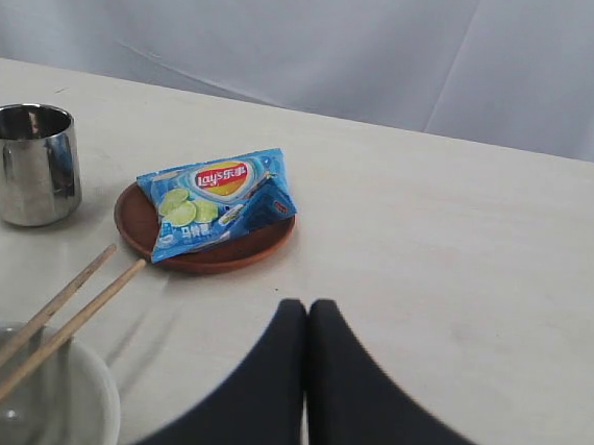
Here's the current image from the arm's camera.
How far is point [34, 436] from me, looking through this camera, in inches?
It's 10.5 inches away.

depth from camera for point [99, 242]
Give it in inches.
Depth: 16.2 inches.

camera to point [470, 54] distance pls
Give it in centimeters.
Around 83.1 centimeters.

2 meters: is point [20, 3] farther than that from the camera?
No

